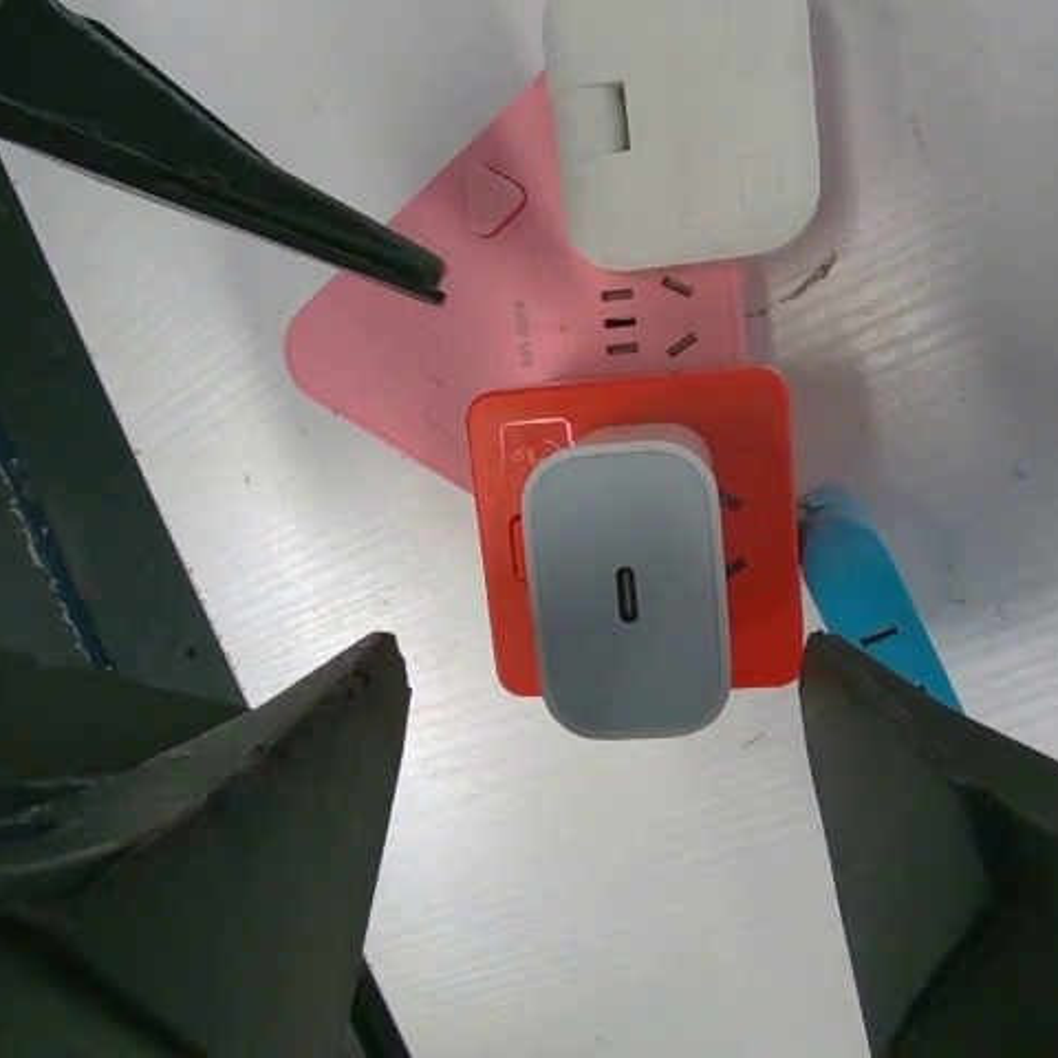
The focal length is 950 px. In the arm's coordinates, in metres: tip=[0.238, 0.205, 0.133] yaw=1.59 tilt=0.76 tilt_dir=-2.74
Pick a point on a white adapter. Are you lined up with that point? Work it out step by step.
White adapter: at (679, 76)
Where the gripper would land if lowered vertically: (605, 651)
Error right in the image ≈ -0.008 m, after correcting for the viewing angle (in raw pixels, the point is right of the landing spot)
Error up in the image ≈ 0.102 m
Image right, in the arm's axes = (cos(yaw), sin(yaw)) = (cos(1.59), sin(1.59)) = (-0.019, 1.000)
Image up, in the arm's axes = (-sin(yaw), cos(yaw)) = (-1.000, -0.019)
Move = error right × image right + error up × image up = -0.008 × (-0.019, 1.000) + 0.102 × (-1.000, -0.019) = (-0.102, -0.010) m
Target = tip + move = (0.238, 0.205) + (-0.102, -0.010) = (0.136, 0.195) m
Length of the move = √((-0.102)² + (-0.010)²) = 0.102 m
Lined up (within 0.02 m)? 0.102 ≥ 0.02, so no
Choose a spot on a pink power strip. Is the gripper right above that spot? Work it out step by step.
Pink power strip: at (545, 320)
Where the gripper would land if lowered vertically: (605, 651)
Error right in the image ≈ -0.044 m
Error up in the image ≈ 0.053 m
Image right, in the arm's axes = (cos(yaw), sin(yaw)) = (cos(1.59), sin(1.59)) = (-0.019, 1.000)
Image up, in the arm's axes = (-sin(yaw), cos(yaw)) = (-1.000, -0.019)
Move = error right × image right + error up × image up = -0.044 × (-0.019, 1.000) + 0.053 × (-1.000, -0.019) = (-0.052, -0.045) m
Target = tip + move = (0.238, 0.205) + (-0.052, -0.045) = (0.186, 0.160) m
Length of the move = √((-0.052)² + (-0.045)²) = 0.069 m
Lined up (within 0.02 m)? 0.069 ≥ 0.02, so no
